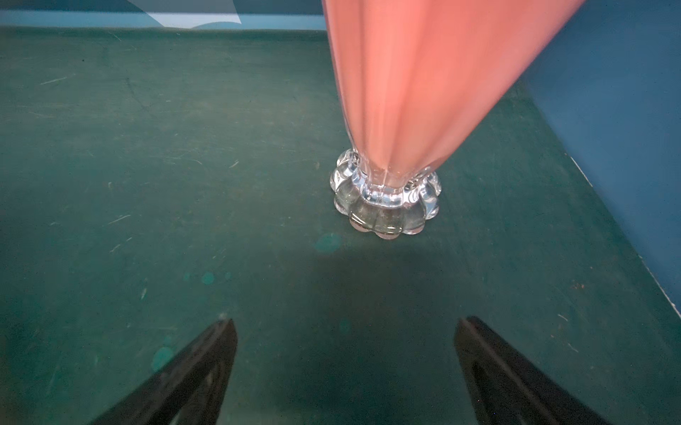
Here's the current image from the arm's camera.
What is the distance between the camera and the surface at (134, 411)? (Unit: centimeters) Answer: I'd say 6.1cm.
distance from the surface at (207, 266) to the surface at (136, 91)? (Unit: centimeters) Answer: About 23.5cm apart.
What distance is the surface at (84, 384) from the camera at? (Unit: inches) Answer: Its depth is about 5.3in.
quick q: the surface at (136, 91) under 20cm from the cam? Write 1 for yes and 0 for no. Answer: 0
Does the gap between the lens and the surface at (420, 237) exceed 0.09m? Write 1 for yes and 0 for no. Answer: 1
